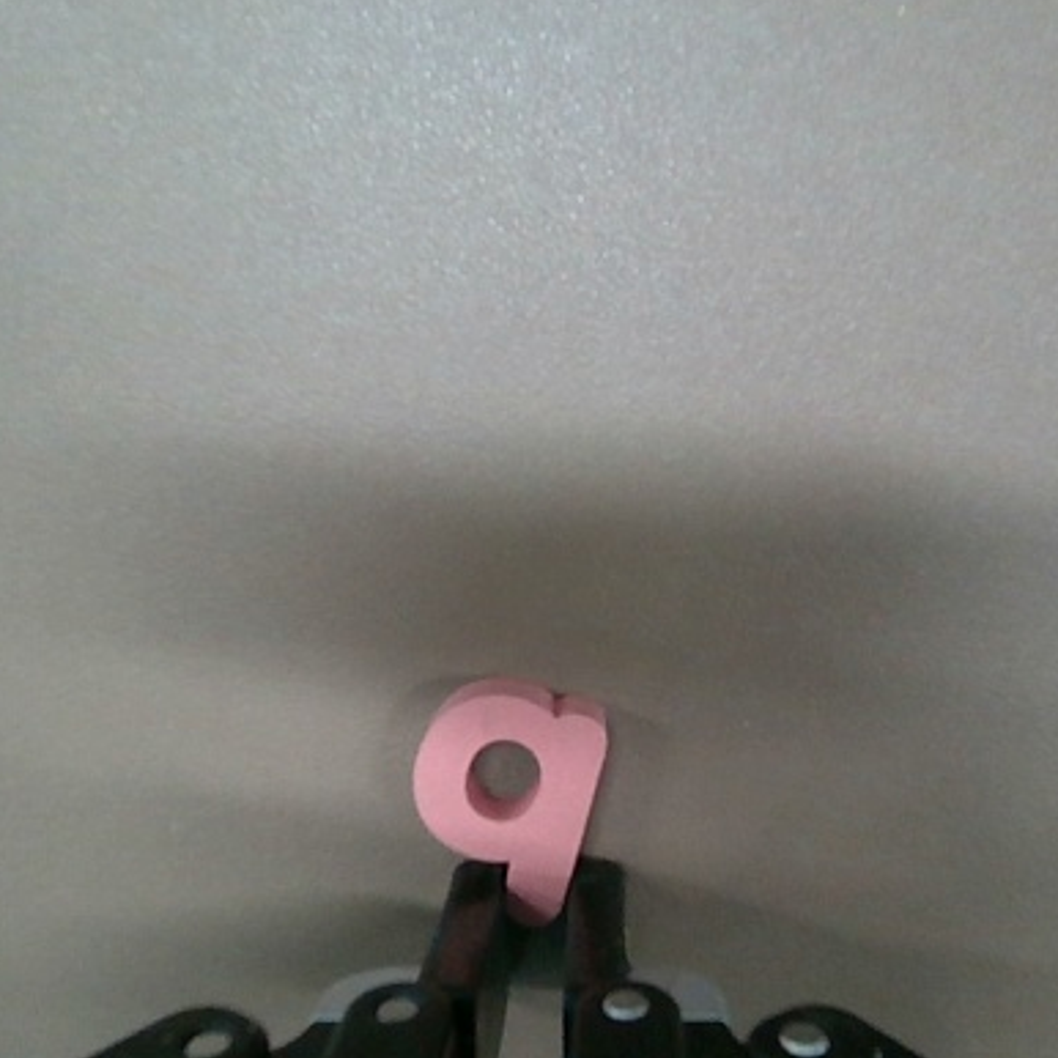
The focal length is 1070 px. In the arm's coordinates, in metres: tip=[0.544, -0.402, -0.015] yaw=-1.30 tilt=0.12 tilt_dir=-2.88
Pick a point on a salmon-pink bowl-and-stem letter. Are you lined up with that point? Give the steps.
Salmon-pink bowl-and-stem letter: at (508, 788)
Where the gripper would land: (536, 923)
Offset right in the image ≈ -0.003 m
Offset up in the image ≈ 0.026 m
Image right, in the arm's axes = (cos(yaw), sin(yaw)) = (cos(-1.30), sin(-1.30)) = (0.267, -0.964)
Image up, in the arm's axes = (-sin(yaw), cos(yaw)) = (0.964, 0.267)
Move = offset right · image right + offset up · image up = -0.003 · (0.267, -0.964) + 0.026 · (0.964, 0.267) = (0.024, 0.010) m
New position = tip + move = (0.544, -0.402) + (0.024, 0.010) = (0.568, -0.392) m
Distance to move = √(0.024² + 0.010²) = 0.026 m
Lined up (within 0.02 m)? 0.026 ≥ 0.02, so no
